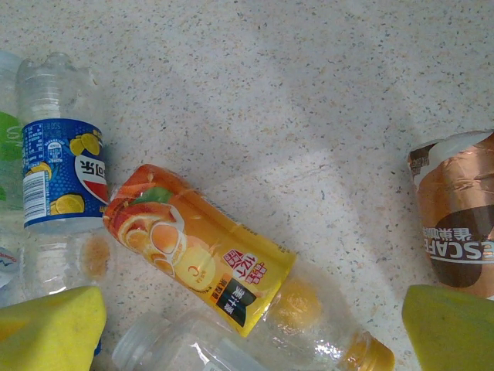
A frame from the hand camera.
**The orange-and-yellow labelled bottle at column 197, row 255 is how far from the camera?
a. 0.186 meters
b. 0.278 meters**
a

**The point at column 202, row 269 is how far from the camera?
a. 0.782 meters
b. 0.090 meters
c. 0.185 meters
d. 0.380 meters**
c

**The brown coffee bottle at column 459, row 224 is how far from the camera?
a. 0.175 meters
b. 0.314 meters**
a

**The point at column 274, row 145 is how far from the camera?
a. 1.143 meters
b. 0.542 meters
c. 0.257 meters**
c

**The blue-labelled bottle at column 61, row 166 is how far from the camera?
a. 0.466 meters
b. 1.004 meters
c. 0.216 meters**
c

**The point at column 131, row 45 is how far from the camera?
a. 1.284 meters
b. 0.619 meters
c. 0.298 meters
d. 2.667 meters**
c

